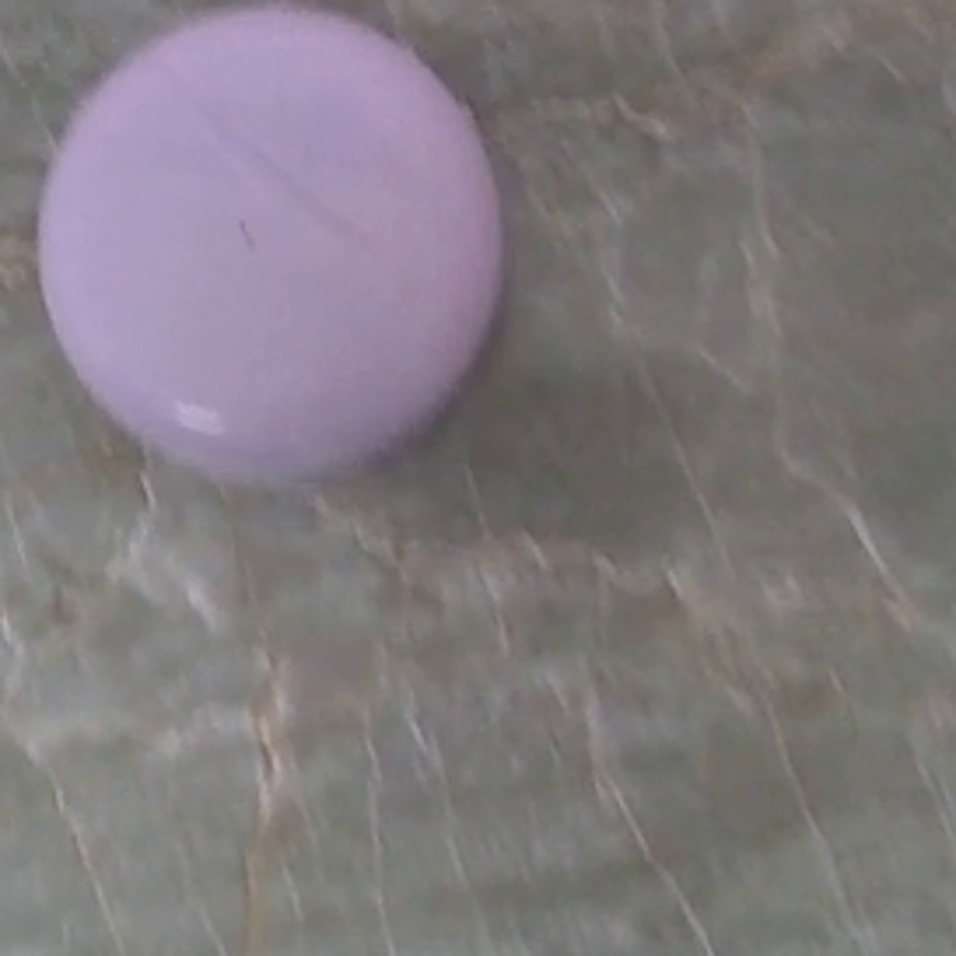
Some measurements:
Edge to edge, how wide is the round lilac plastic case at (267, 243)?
4.8 centimetres
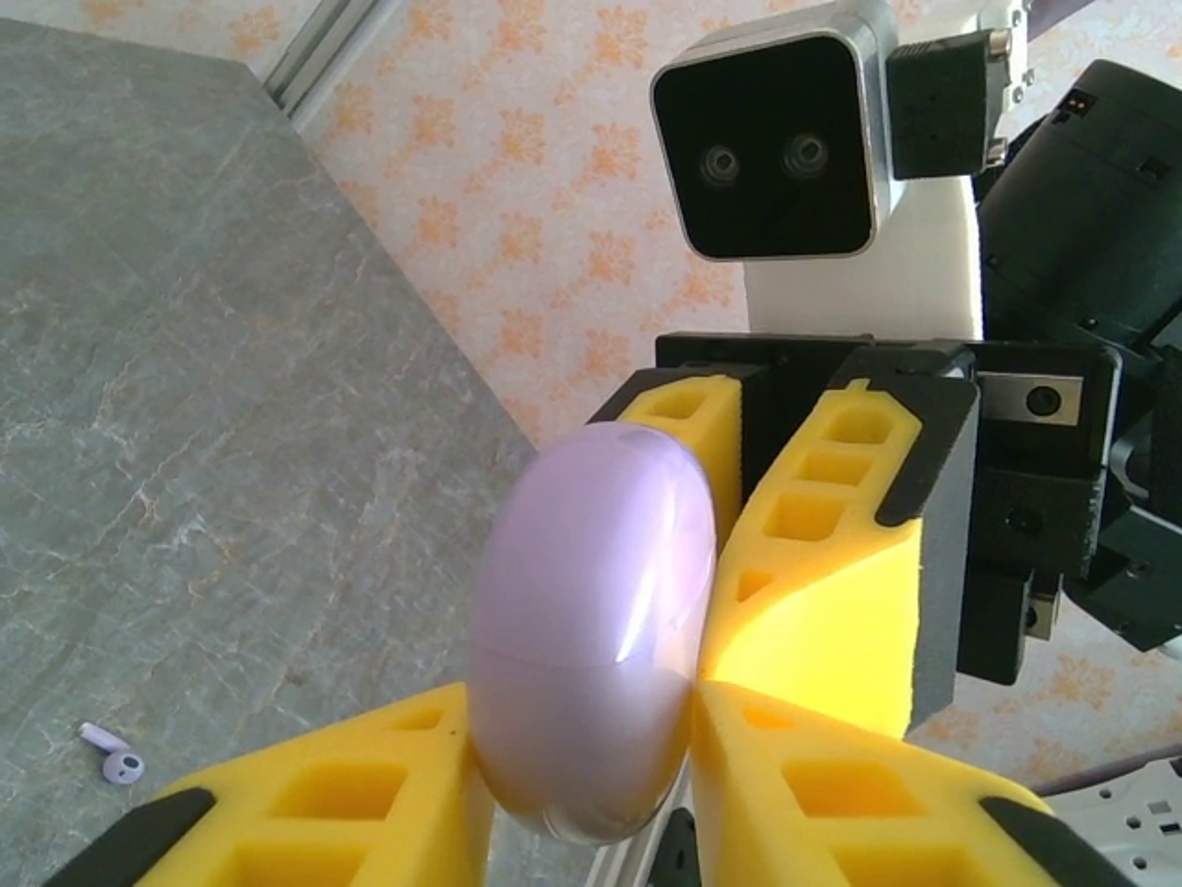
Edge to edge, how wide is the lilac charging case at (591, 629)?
2.6 centimetres
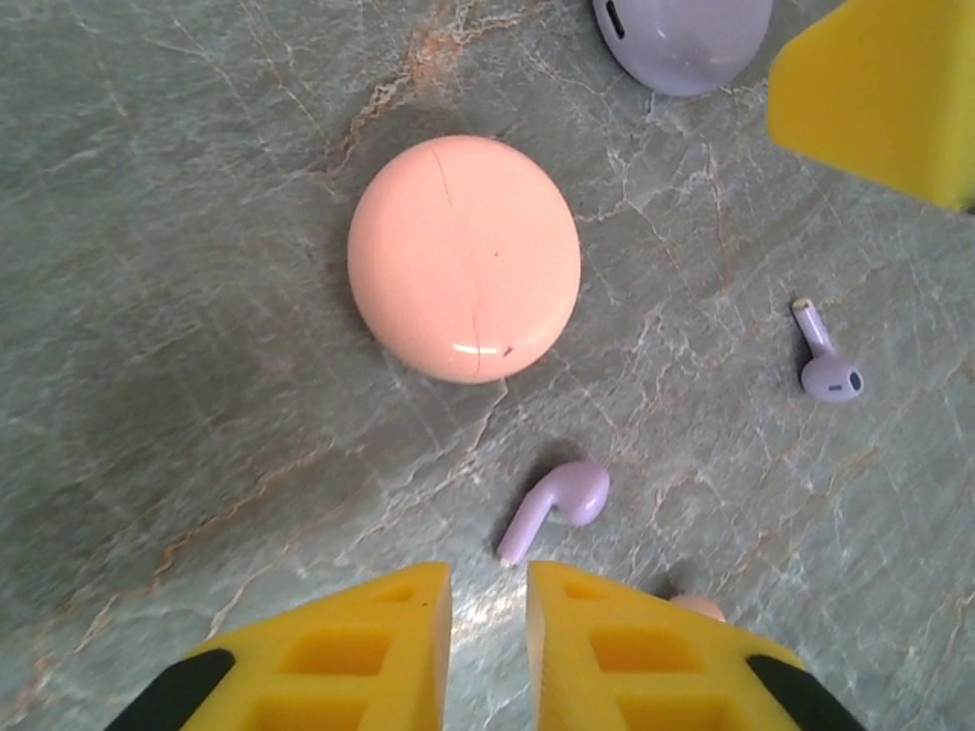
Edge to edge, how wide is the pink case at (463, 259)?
4.7 centimetres
